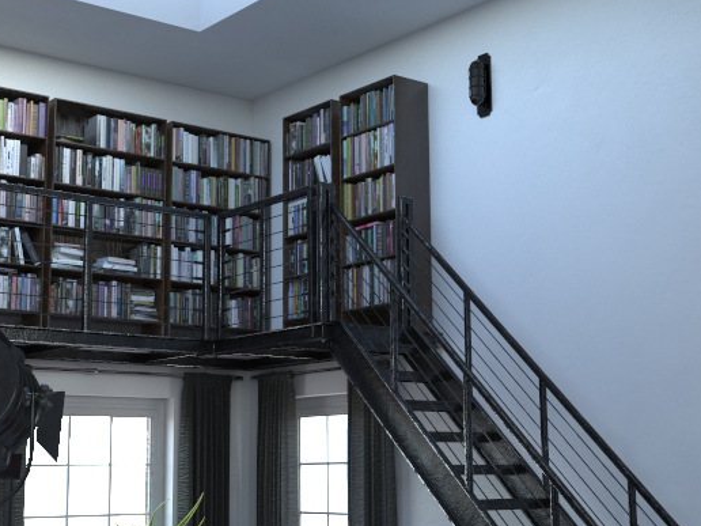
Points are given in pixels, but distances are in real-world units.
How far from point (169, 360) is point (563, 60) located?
3513mm

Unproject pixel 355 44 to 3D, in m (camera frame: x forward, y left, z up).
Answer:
(8.15, -0.03, 1.48)

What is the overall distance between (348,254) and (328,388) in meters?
1.02

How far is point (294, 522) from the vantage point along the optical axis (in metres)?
8.32

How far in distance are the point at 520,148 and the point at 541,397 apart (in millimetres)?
1554

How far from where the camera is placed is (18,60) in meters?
8.17

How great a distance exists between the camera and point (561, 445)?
663cm

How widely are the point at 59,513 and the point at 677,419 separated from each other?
4.21 meters

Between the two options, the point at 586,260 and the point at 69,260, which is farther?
the point at 69,260

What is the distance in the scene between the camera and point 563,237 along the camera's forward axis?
677 cm

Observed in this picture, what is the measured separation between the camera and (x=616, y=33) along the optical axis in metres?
6.62

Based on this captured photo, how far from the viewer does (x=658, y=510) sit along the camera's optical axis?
5741mm

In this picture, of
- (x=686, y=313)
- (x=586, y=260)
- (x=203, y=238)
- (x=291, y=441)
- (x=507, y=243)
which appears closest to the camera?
(x=686, y=313)

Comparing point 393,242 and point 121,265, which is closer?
point 393,242

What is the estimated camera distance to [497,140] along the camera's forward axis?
7245mm

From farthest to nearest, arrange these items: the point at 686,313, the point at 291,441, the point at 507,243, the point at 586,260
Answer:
the point at 291,441 > the point at 507,243 > the point at 586,260 > the point at 686,313

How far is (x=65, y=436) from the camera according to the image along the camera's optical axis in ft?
26.8

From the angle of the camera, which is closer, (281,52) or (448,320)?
(448,320)

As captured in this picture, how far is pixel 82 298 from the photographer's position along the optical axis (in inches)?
285

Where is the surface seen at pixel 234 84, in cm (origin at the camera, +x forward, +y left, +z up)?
(897, 87, 133)

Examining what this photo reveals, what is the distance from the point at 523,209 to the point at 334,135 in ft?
5.31

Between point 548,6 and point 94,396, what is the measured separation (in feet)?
13.1

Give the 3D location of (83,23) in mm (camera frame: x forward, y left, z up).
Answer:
(7711, 1715, 1536)
